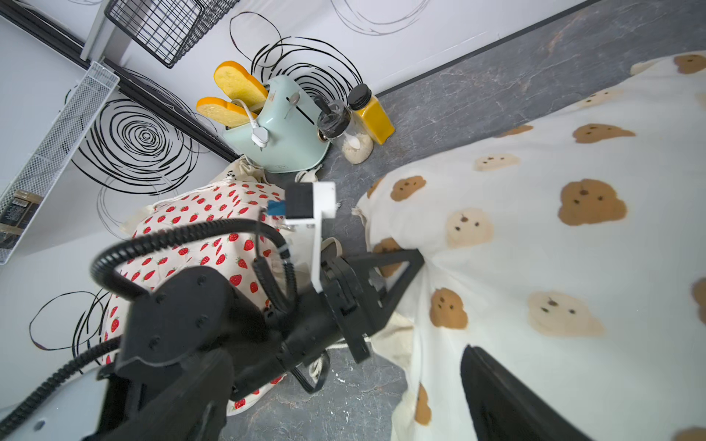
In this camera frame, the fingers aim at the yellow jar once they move up.
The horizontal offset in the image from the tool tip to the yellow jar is 2.7 cm to the right.
